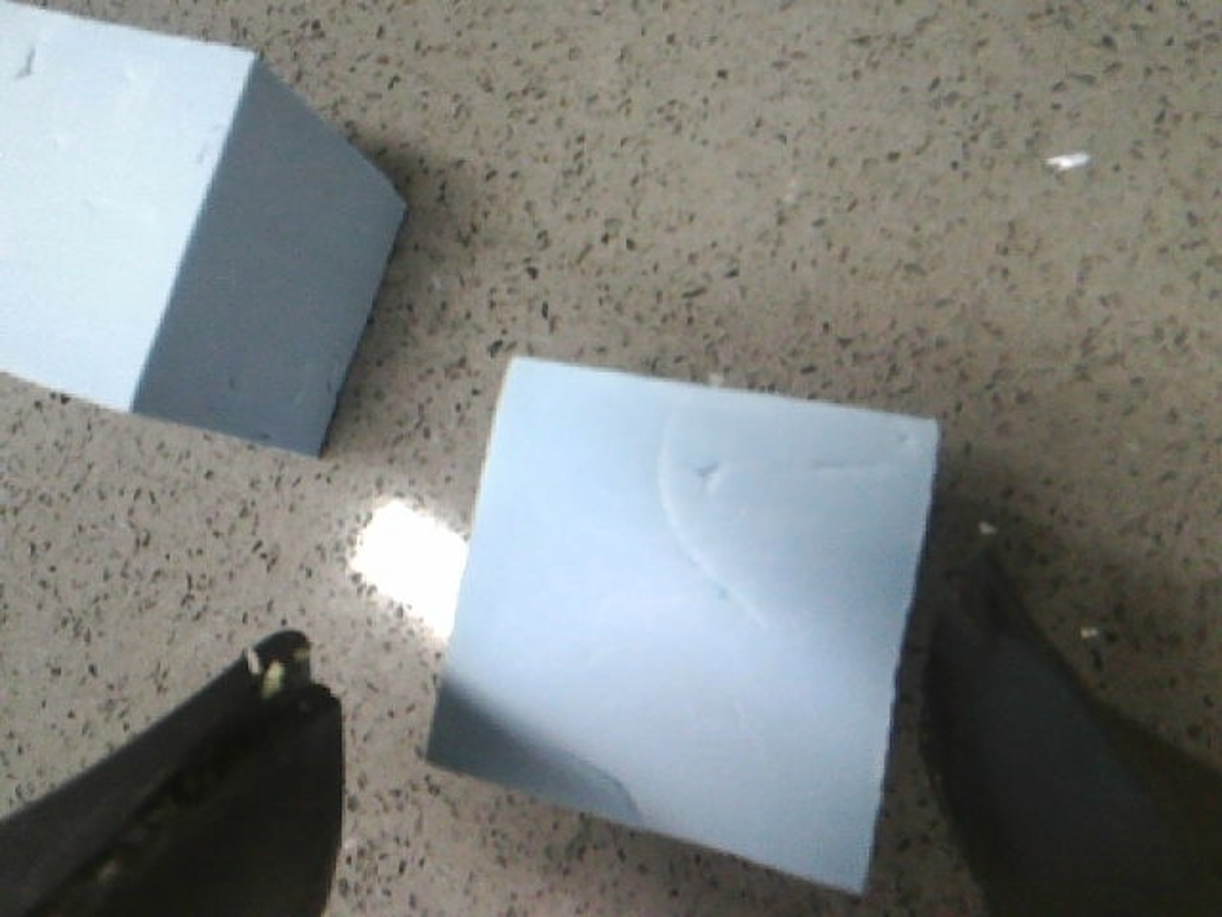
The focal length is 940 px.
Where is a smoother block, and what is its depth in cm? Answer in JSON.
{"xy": [690, 581], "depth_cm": 12.2}
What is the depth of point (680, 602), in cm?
12.2
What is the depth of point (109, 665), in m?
0.20
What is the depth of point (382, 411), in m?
0.20
